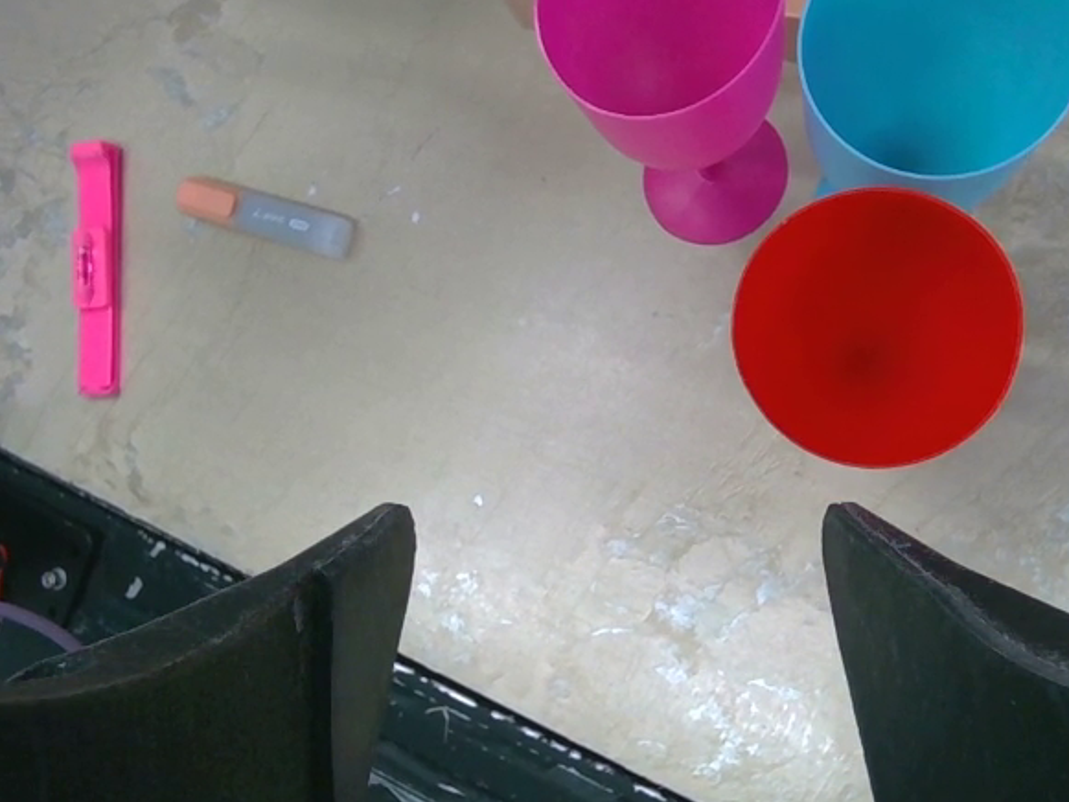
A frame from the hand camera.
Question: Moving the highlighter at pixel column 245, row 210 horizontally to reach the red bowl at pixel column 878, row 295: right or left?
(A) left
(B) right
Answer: B

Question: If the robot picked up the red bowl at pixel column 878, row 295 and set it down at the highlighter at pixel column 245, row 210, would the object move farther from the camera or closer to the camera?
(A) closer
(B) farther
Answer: B

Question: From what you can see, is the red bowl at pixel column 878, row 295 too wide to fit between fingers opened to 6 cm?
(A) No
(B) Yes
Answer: B

